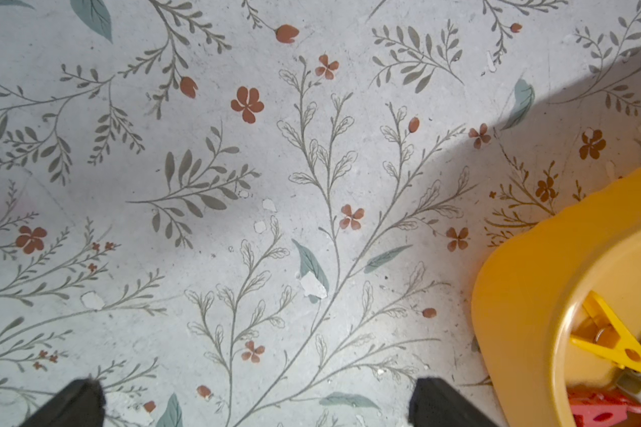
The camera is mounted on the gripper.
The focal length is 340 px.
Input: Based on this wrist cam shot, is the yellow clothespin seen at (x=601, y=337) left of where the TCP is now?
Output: no
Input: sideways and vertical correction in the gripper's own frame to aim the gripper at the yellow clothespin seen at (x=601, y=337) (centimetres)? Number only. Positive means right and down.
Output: 17.8, 5.4
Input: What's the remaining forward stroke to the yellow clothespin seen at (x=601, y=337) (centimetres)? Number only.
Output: 7.1
